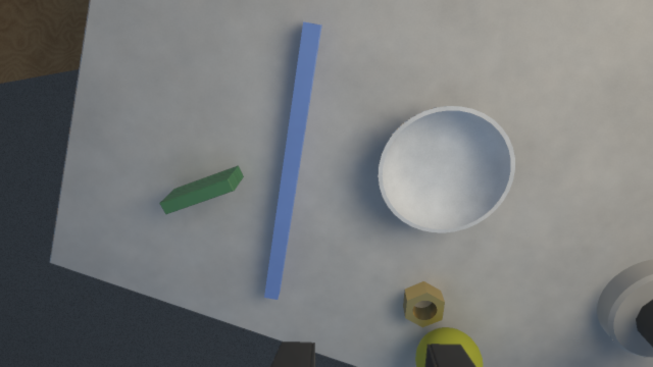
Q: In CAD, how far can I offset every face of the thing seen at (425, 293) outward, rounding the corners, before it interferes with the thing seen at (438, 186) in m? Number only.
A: 0.064
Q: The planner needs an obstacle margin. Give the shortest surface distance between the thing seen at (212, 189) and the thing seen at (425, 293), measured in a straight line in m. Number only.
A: 0.173
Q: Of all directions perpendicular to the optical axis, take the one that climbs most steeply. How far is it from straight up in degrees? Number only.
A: 68
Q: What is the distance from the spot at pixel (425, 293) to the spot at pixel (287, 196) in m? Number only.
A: 0.144
